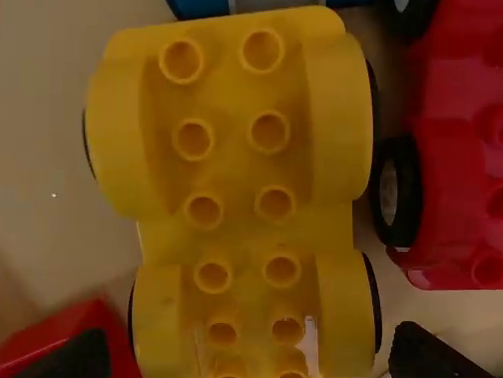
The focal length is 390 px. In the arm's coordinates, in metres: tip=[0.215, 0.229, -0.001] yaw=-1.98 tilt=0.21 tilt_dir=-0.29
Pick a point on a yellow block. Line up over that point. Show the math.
Yellow block: at (231, 133)
Spot straight below the gripper: (251, 342)
Gap right in the picture ~ -0.004 m
Gap up in the picture ~ 0.052 m
Picture right, in the arm's axes = (cos(yaw), sin(yaw)) = (cos(-1.98), sin(-1.98)) = (-0.398, -0.917)
Picture up, in the arm's axes = (-sin(yaw), cos(yaw)) = (0.917, -0.398)
Move = gap right * picture right + gap up * picture up = -0.004 * (-0.398, -0.917) + 0.052 * (0.917, -0.398) = (0.049, -0.017) m
New position = tip + move = (0.215, 0.229) + (0.049, -0.017) = (0.264, 0.212) m
Length of the move = sqrt(0.049**2 + (-0.017)**2) = 0.052 m
Lined up before moving (within 0.02 m)? 0.052 >= 0.02, so no
